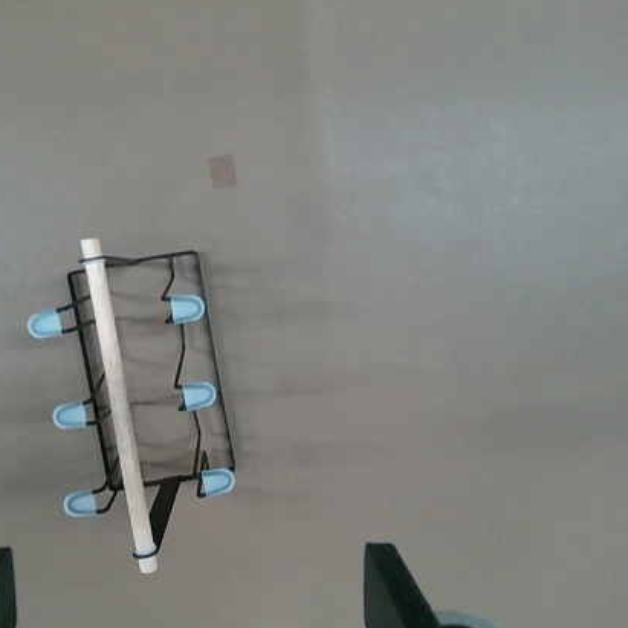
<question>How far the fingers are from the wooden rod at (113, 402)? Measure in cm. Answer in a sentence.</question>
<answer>Measured at the fingertips, my distance to the wooden rod at (113, 402) is 27.2 centimetres.</answer>
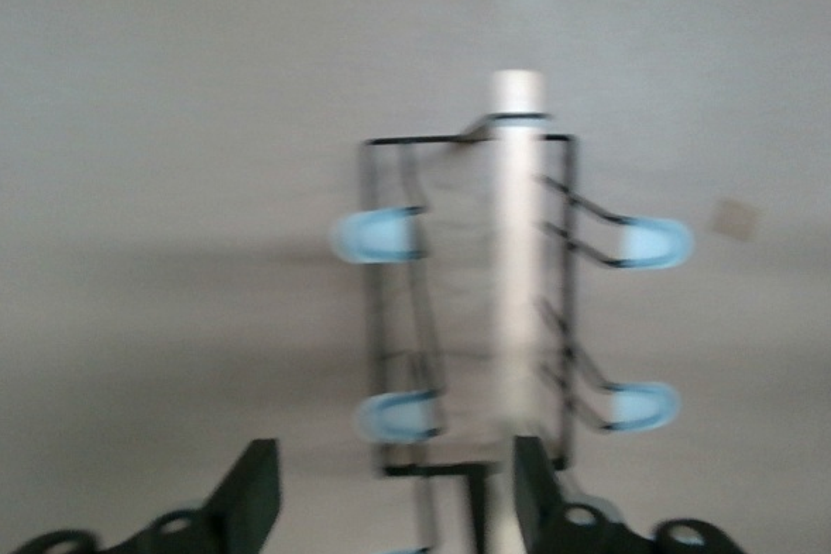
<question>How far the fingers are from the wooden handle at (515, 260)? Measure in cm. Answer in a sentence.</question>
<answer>Measured at the fingertips, my distance to the wooden handle at (515, 260) is 7.1 centimetres.</answer>
